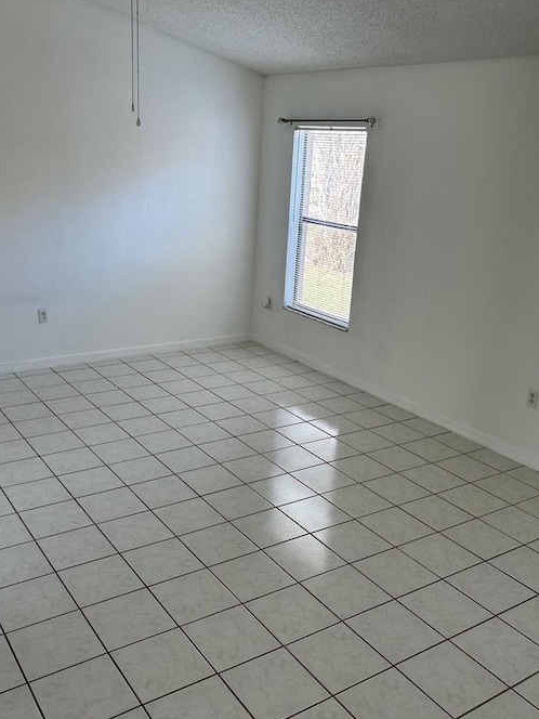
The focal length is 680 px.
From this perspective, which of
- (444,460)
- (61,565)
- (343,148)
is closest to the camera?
(61,565)

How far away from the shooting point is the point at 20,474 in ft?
10.8

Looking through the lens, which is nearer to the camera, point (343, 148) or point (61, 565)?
point (61, 565)

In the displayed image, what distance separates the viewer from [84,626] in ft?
7.46

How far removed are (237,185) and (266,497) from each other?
301cm

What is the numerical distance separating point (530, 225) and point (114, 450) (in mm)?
2465

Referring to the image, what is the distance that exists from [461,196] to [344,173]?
106cm

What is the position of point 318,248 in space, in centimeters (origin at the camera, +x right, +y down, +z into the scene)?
(36, -81, 502)

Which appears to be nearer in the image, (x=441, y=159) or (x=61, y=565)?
(x=61, y=565)

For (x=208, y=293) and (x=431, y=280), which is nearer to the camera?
(x=431, y=280)

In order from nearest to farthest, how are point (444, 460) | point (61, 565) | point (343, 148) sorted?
point (61, 565)
point (444, 460)
point (343, 148)

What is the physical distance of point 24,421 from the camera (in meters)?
3.92

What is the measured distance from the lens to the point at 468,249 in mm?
3878

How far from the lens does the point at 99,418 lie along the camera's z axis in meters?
4.02

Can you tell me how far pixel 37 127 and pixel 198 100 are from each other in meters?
1.22

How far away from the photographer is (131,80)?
15.4 feet

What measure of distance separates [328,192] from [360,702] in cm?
360

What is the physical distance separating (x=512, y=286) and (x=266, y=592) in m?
2.15

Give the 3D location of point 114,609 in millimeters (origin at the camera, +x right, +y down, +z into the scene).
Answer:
(-546, 877, 2368)

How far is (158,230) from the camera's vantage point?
5.11 meters

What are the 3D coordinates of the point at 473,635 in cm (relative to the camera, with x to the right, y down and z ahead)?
(71, 96, 237)

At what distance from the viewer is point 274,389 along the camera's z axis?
469 centimetres

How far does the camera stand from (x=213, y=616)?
236 cm
